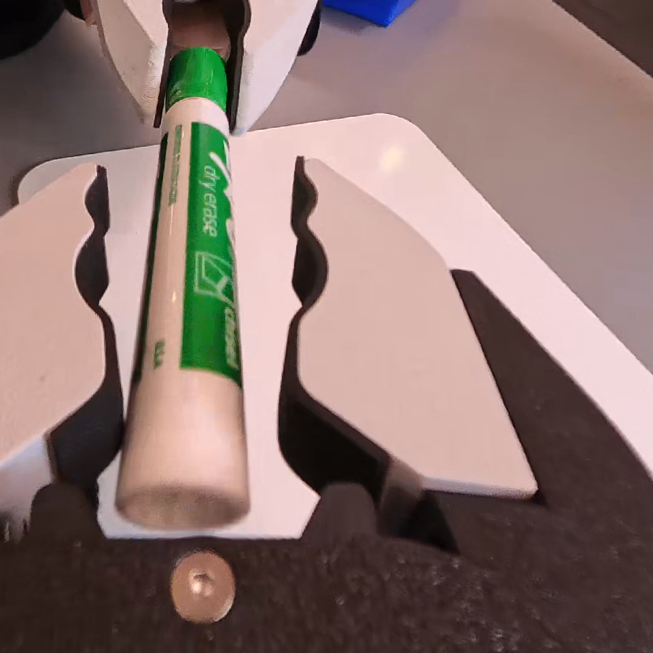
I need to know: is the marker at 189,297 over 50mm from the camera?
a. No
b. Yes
b. Yes
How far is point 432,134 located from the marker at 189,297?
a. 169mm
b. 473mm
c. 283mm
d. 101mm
c. 283mm
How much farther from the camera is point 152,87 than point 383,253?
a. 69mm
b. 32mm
b. 32mm
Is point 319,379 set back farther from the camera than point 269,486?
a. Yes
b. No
b. No
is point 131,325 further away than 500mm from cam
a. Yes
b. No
b. No
